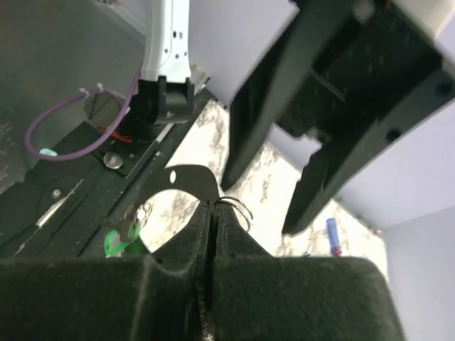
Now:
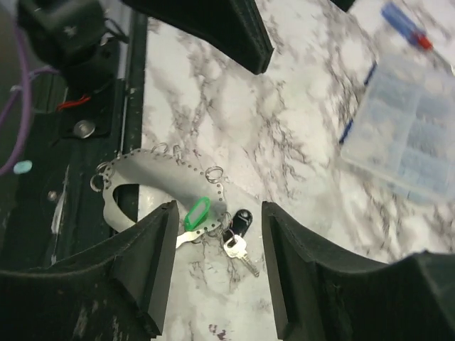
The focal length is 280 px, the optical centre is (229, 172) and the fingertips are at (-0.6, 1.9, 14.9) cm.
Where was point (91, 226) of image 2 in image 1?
[69, 238]
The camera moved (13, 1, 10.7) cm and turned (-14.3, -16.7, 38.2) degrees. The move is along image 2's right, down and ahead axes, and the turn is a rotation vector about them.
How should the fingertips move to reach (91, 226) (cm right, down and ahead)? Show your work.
Same point in image 1: (69, 238)
Lens distortion: small
Corrected for the turn = (69, 238) rotated by (14.3, 16.7, -38.2) degrees = (207, 217)
Parallax in x = 207 - 91 = 116 px
Pixels from centre = 207 - 229 = -22 px
Depth = (focal length × move right - pixels from centre × move ahead) / parallax = (280 × 13 - (-22) × 10.7) / 116 = (3640 - (-235.4)) / 116 = 3875.4 / 116 = 33.4 cm
Right of the camera ≈ -16.7 cm
Down from the camera ≈ 6.5 cm
From the fingertips = (right, down, depth) - fingertips = (-16.7, 6.5, 33.4) - (-0.6, 1.9, 14.9) = (-16.1, 4.6, 18.5) cm
If I closed now, would that point be between the fingertips? no
